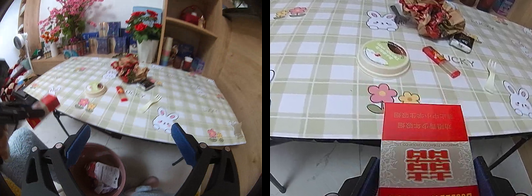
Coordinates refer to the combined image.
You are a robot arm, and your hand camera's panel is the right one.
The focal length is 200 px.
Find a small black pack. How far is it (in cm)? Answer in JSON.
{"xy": [461, 43], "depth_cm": 41.7}
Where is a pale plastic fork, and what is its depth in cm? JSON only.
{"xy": [491, 80], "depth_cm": 39.4}
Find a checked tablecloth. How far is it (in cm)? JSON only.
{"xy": [297, 75], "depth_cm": 24.8}
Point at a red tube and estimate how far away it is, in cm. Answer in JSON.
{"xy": [440, 60], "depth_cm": 36.4}
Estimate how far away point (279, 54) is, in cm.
25.9
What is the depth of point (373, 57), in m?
0.30
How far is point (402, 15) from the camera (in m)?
0.45
